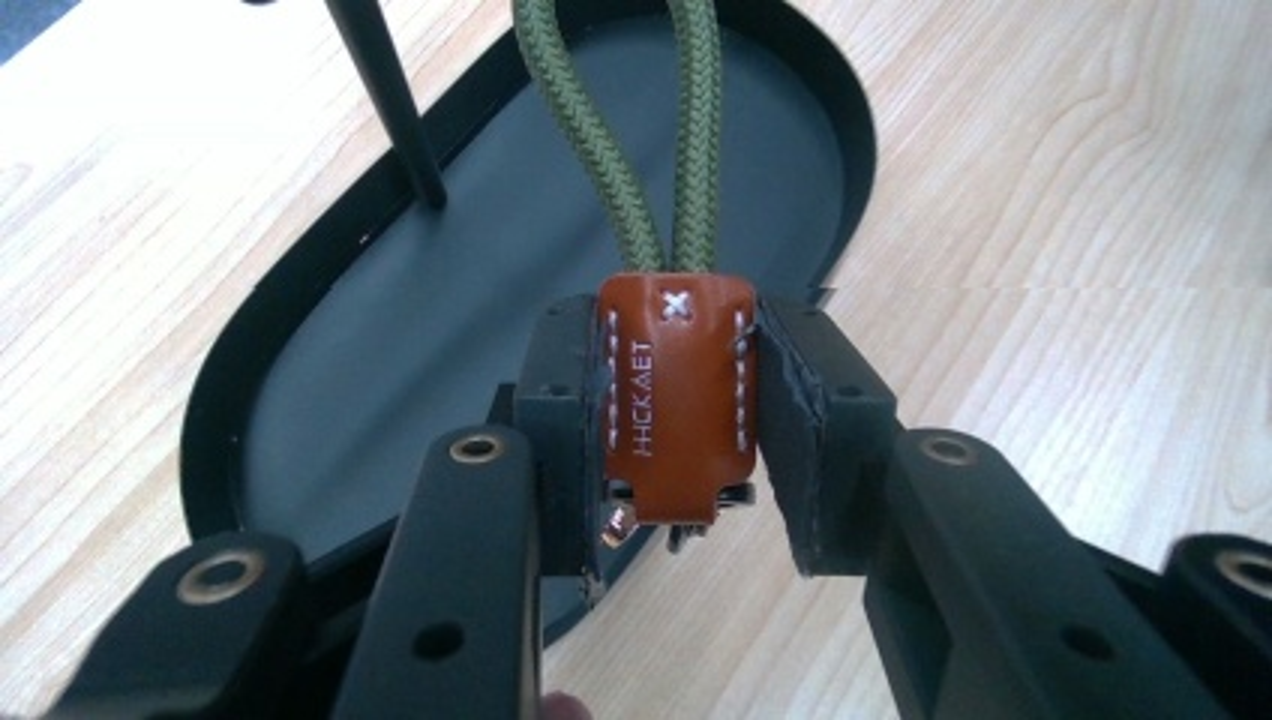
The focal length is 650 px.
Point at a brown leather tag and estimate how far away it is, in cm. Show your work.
Location: (676, 316)
Opposite edges: (676, 274), (676, 523)
Size in the image = 523 − 274 = 249 px
True size ≈ 3.5 cm
Distance from the camera = focal length × true size / size in the image = 650 × 3.5 / 249 = 9.1 cm
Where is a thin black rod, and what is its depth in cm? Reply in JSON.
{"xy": [394, 94], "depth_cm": 18.8}
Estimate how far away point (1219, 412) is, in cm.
26.6
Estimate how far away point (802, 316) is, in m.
0.10
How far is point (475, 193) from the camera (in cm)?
26.1
